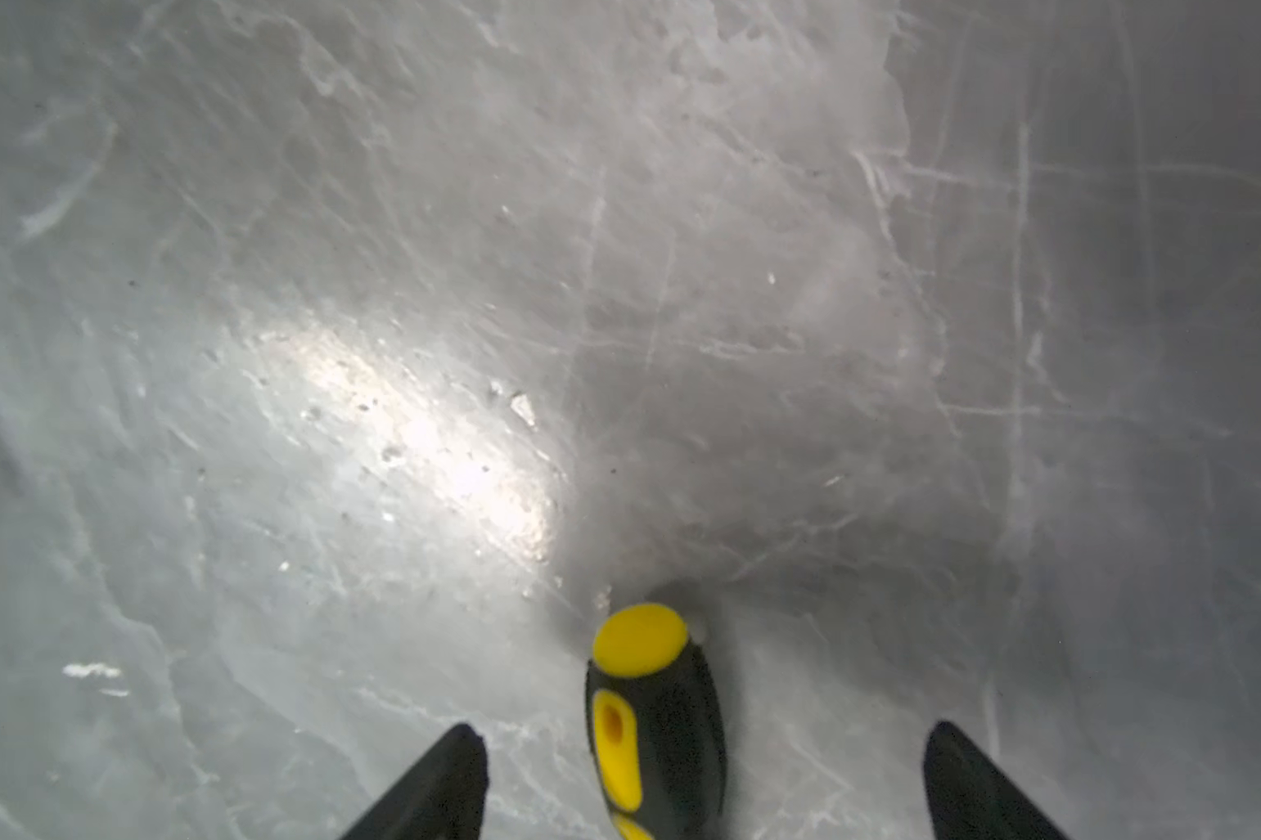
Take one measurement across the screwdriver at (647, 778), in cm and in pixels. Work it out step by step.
Physical size ≈ 2.4 cm
Edges: (600, 786), (725, 767)
Apparent size = √((725 - 600)² + (786 - 767)²) = 126 px
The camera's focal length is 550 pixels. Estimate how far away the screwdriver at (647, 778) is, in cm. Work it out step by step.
Depth = focal length · physical size / apparent size = 550 · 2.4 / 126 = 10.5 cm
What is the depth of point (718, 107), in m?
0.094
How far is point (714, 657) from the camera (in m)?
0.119
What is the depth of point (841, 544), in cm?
11.3
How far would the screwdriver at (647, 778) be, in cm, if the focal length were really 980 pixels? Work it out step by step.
Depth = focal length · physical size / apparent size = 980 · 2.4 / 126 = 18.7 cm
